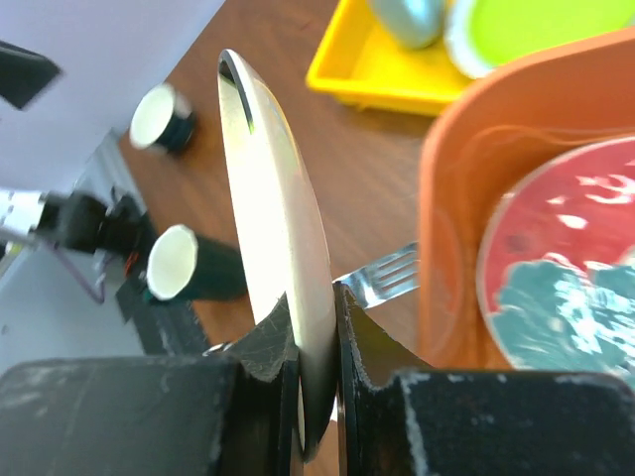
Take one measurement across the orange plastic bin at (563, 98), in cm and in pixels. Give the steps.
Real span ~ 19.4 cm
Edge pixels: (419, 340), (582, 41)
Span in the image = sqrt((582 - 419)**2 + (340 - 41)**2) = 341 px
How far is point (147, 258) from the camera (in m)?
0.64
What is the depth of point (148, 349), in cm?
58.5
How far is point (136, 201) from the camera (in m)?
0.70
